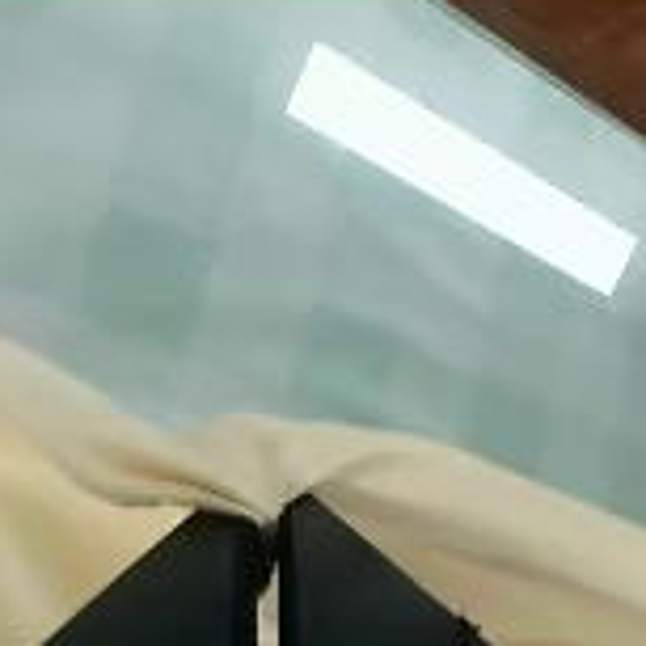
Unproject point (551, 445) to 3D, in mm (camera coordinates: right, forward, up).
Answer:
(87, 389, -47)

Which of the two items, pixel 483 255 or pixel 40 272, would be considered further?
pixel 483 255

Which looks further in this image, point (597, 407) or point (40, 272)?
point (597, 407)

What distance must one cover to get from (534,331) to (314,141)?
4.53 inches

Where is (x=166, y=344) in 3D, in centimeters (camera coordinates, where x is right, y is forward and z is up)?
(-4.7, 30.6, -0.6)

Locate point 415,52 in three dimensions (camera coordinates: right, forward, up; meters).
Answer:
(0.034, 0.379, 0.099)

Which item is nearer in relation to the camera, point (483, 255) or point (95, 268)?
point (95, 268)

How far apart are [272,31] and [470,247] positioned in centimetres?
10.6

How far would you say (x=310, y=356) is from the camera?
33.4cm

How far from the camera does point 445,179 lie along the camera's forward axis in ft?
1.238

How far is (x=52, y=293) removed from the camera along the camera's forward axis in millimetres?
289

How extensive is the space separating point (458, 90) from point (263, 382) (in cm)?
14.2

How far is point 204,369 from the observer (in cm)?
31.2

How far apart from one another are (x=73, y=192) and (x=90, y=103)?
0.028m

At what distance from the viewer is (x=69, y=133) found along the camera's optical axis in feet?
0.979

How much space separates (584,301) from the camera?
1.343 ft

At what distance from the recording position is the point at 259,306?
32.6cm

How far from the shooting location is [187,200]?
0.317 m

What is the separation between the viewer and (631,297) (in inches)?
16.74

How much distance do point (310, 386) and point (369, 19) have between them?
0.447 feet

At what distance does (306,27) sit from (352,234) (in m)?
0.073
